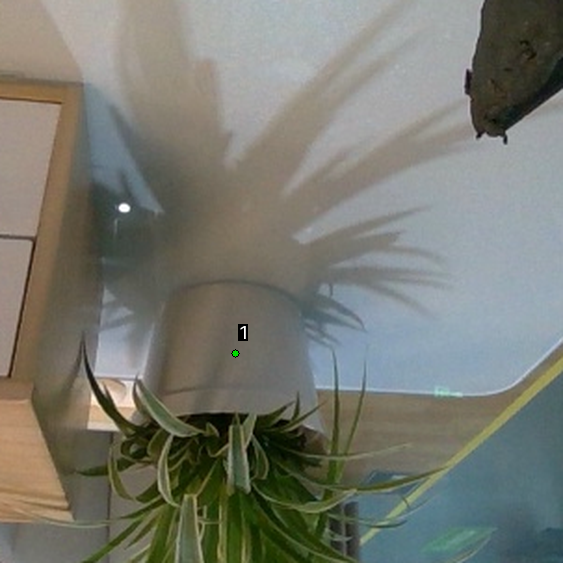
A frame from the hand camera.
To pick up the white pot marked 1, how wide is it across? roughly 0.14 m
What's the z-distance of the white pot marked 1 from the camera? roughly 0.60 m
